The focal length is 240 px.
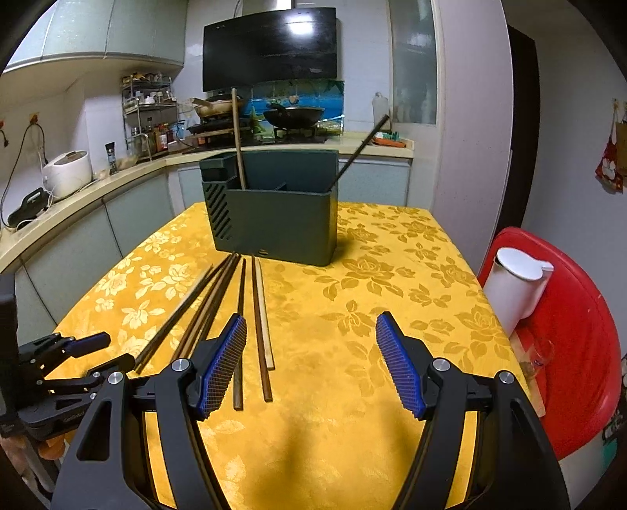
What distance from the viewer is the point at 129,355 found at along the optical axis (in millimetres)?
165

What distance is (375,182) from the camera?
997mm

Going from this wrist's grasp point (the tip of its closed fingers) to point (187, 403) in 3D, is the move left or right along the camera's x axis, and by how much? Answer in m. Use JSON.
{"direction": "left", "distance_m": 0.041}

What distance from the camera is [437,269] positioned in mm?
351

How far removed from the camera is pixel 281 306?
0.960 ft

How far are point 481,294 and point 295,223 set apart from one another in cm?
29.8

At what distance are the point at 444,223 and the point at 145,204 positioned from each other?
1.281m

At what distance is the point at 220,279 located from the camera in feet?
1.103

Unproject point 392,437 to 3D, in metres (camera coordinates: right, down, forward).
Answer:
(0.067, 0.148, 0.150)

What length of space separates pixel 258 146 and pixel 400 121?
2.528 ft

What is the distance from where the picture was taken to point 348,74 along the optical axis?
3.846 feet

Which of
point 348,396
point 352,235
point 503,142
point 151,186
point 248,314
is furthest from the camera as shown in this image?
point 151,186

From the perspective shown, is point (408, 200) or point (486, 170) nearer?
point (486, 170)

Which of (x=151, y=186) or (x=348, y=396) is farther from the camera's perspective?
(x=151, y=186)

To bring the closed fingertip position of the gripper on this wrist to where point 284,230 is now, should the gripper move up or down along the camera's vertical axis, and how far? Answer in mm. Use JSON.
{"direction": "up", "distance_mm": 76}

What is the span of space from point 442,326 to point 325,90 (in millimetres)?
1502

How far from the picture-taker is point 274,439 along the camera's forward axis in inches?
6.04

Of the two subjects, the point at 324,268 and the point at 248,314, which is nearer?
the point at 248,314

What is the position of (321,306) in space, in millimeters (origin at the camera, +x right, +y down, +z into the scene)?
(13, 60, 291)

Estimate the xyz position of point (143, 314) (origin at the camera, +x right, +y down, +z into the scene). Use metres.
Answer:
(-0.233, 0.078, 0.269)

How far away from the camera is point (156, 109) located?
3.666 ft

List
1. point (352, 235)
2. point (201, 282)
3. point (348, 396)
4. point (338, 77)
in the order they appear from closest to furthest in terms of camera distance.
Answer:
point (348, 396) < point (201, 282) < point (352, 235) < point (338, 77)

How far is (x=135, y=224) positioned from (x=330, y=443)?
43.97 inches

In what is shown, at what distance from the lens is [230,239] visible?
39.2cm

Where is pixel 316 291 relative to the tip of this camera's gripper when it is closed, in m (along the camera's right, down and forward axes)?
(0.006, 0.008, 0.186)

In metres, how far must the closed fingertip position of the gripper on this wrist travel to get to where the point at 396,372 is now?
0.056

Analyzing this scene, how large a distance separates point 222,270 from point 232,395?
209 mm
